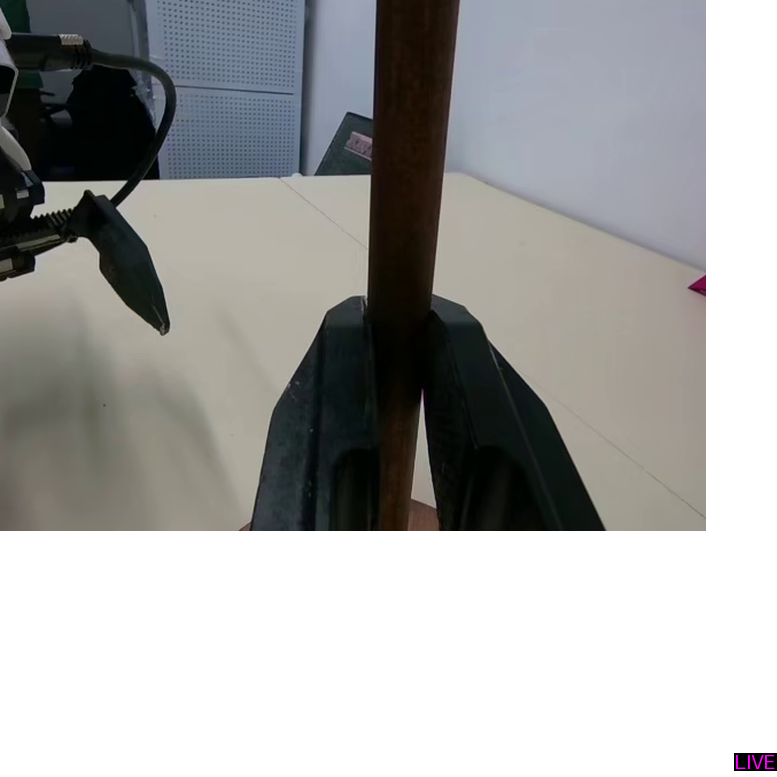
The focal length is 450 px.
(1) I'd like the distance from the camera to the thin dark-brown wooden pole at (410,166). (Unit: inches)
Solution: about 2.9 inches
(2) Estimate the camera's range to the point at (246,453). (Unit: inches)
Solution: about 8.9 inches
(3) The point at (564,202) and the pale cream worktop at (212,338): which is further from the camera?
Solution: the point at (564,202)
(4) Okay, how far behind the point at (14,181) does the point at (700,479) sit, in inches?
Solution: about 2.9 inches
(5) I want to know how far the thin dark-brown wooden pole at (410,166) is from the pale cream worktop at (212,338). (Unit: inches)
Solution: about 10.4 inches
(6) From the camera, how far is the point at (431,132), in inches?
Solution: about 2.8 inches
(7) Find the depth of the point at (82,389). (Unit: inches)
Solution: about 10.0 inches
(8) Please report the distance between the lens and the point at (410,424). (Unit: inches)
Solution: about 3.5 inches
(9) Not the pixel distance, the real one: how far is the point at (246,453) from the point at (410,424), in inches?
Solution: about 6.4 inches
